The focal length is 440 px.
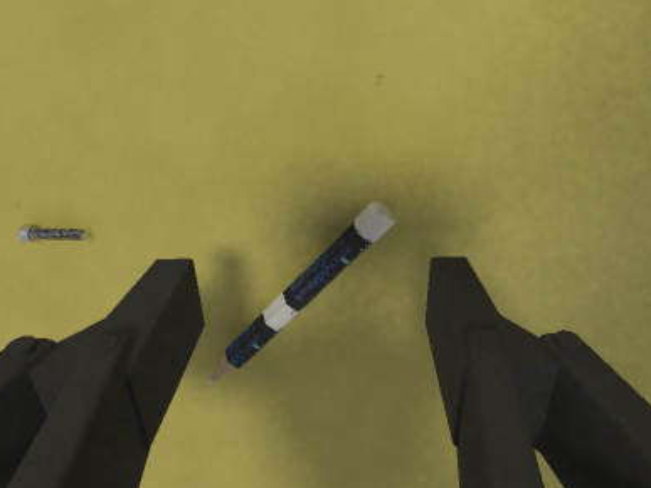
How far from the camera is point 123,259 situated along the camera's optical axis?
168 mm

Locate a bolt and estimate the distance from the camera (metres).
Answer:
(59, 234), 0.158 metres

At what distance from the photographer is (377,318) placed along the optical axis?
17.5 centimetres

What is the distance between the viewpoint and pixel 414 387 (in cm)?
19.3

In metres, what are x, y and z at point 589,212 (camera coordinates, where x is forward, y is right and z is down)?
(0.145, 0.093, -0.011)

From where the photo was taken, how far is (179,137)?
5.57 inches

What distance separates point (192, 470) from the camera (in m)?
0.228

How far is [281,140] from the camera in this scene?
0.139 metres

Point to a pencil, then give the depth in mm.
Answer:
(305, 288), 157 mm

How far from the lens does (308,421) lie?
0.207 metres

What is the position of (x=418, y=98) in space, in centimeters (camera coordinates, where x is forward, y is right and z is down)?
(12.9, 2.9, -4.6)

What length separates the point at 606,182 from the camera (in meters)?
0.139
